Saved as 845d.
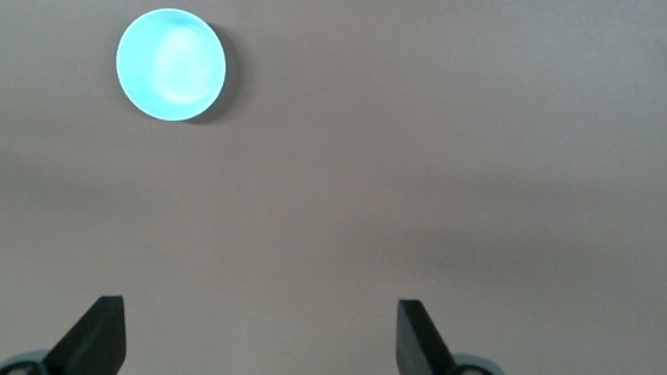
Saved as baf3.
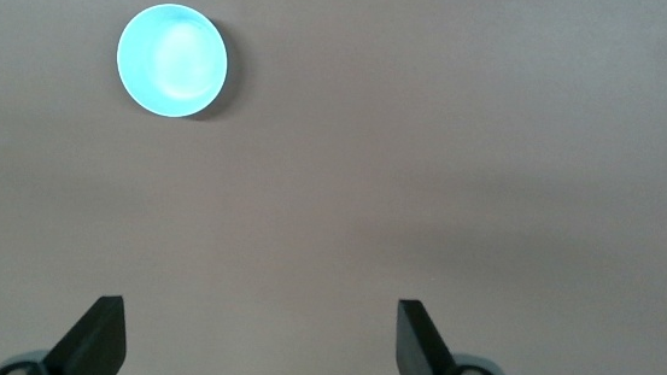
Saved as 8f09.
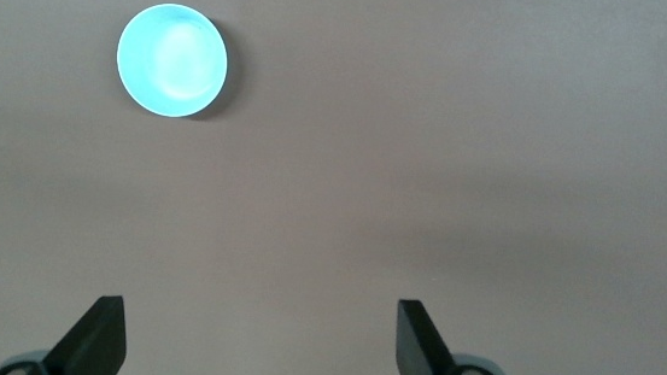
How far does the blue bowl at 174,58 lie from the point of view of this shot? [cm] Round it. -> 53 cm
